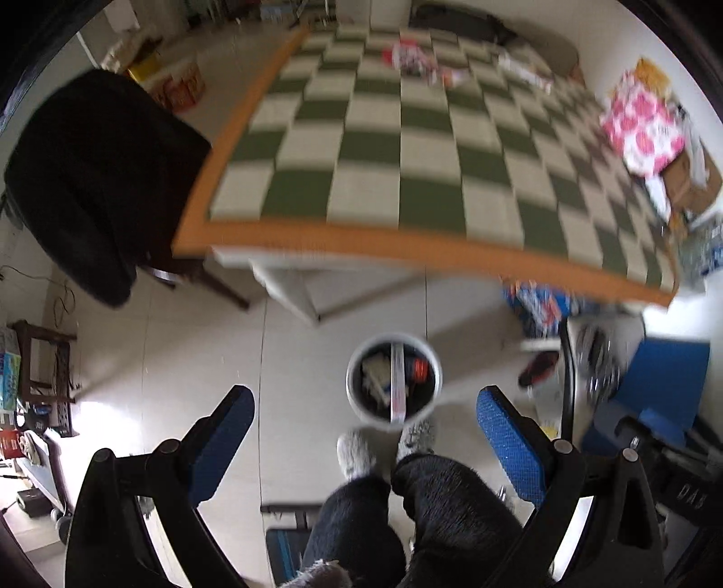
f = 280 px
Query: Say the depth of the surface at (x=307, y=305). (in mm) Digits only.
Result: 712
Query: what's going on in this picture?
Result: it's a wide, downward view of a cluttered room with a big checkered table, a round container of stuff on the tiled floor, someone's legs and feet, and gripper jaws with blue pads at the sides.
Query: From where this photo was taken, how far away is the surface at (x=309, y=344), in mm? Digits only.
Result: 963
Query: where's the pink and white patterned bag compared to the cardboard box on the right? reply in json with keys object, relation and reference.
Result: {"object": "pink and white patterned bag", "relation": "next to", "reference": "cardboard box"}
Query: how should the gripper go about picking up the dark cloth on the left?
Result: pinch a loose fold of the fabric and lift it slowly so it doesn't snag on what it's draped over.
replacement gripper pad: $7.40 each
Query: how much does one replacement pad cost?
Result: $7.40 each
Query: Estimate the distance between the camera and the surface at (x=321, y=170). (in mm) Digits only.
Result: 290
